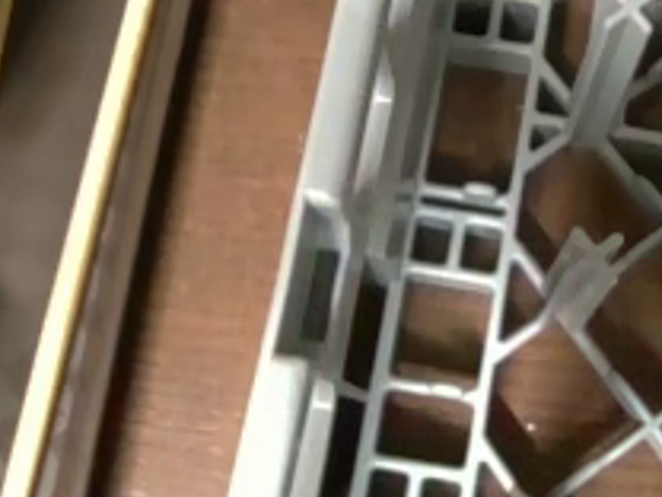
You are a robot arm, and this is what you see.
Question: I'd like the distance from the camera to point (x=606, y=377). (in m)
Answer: Its depth is about 0.267m.

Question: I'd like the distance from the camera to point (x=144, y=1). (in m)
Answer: Its depth is about 0.312m.

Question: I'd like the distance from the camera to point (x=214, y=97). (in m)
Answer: Its depth is about 0.312m.

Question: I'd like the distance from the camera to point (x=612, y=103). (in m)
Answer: Its depth is about 0.251m.

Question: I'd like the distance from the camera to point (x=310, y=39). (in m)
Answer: Its depth is about 0.312m.

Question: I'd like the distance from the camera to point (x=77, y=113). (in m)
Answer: Its depth is about 0.315m.

